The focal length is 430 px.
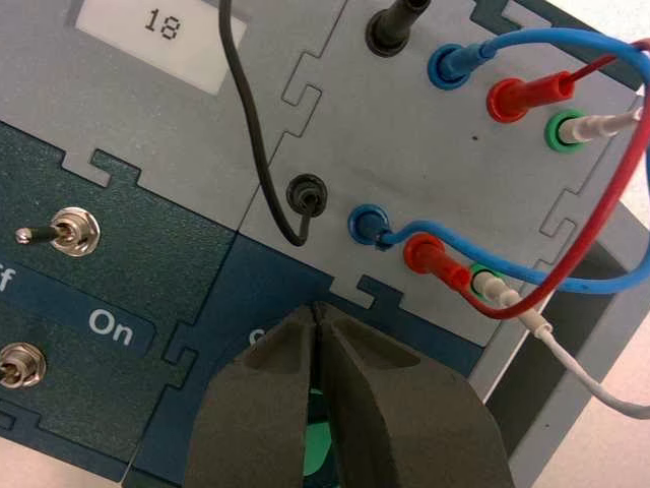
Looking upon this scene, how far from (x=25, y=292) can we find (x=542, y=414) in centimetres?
19.4

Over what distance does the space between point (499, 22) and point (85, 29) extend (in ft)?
0.428

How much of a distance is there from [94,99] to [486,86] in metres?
0.127

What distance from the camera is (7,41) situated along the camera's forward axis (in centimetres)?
12.6

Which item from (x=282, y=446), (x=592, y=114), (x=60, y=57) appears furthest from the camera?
(x=592, y=114)

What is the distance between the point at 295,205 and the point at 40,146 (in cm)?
8.6

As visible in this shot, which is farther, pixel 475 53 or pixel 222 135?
pixel 222 135

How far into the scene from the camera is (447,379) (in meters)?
0.085

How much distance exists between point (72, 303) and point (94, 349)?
0.060ft

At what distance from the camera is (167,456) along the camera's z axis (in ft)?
0.520

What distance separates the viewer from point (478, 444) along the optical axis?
0.073 meters

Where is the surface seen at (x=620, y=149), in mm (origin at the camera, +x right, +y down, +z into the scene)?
(99, -32, 153)

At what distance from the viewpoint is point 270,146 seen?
14.1 cm

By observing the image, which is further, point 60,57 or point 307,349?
point 60,57

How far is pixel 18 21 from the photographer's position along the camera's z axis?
4.94 inches

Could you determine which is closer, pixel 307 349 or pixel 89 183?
pixel 307 349

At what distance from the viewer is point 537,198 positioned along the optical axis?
15.3cm

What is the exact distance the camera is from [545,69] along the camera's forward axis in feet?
0.474

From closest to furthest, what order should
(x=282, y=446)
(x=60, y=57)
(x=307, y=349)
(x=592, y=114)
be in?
(x=282, y=446) → (x=307, y=349) → (x=60, y=57) → (x=592, y=114)

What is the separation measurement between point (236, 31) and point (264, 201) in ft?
0.179

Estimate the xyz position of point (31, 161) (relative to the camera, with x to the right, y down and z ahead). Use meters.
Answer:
(-0.096, -0.027, 0.133)

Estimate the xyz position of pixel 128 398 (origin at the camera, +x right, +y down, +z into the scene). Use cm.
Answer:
(-7.2, 5.7, 15.3)

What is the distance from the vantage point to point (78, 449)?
15.5cm
